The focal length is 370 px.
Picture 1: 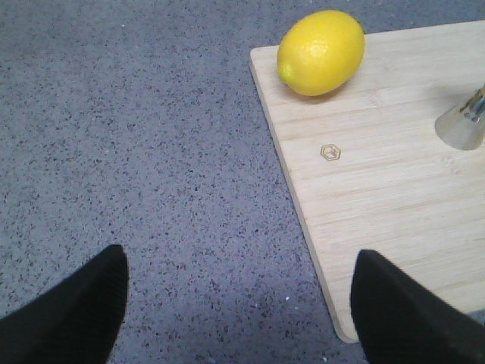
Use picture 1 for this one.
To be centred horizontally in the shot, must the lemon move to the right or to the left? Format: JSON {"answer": "left"}
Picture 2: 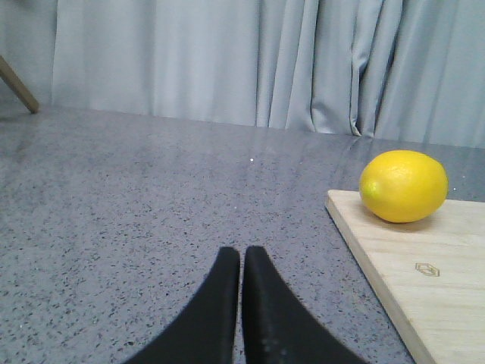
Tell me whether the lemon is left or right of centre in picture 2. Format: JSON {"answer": "right"}
